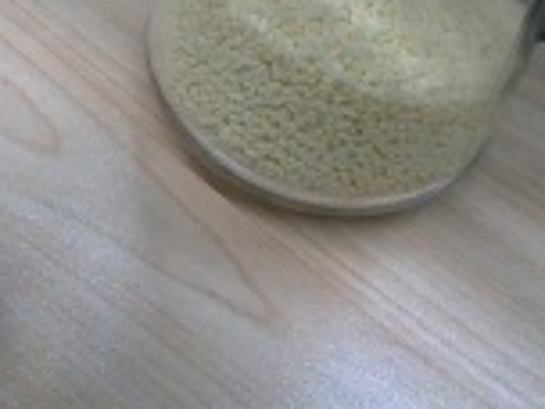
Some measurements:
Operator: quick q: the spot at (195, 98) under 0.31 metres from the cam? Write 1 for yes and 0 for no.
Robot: 1
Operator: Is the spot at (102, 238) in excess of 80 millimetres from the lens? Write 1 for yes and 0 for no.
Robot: 1
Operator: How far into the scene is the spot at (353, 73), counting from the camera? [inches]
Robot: Depth: 5.8 inches.
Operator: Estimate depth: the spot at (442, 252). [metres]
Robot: Its depth is about 0.186 metres.
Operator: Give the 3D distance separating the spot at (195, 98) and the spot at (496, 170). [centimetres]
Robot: Somewhere around 8.3 centimetres.
